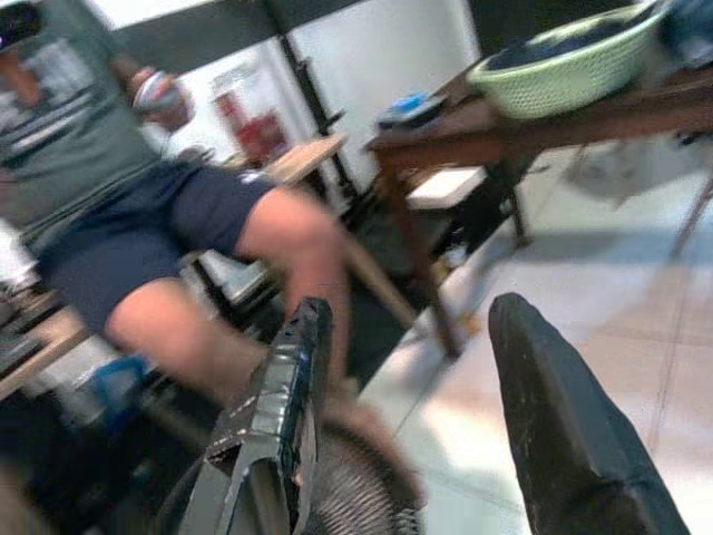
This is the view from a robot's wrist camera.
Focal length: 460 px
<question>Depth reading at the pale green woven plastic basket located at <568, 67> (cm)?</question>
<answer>About 64.5 centimeters.</answer>
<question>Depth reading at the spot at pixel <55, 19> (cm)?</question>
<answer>About 75.4 centimeters.</answer>
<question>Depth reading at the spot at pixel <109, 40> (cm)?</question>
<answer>About 87.2 centimeters.</answer>
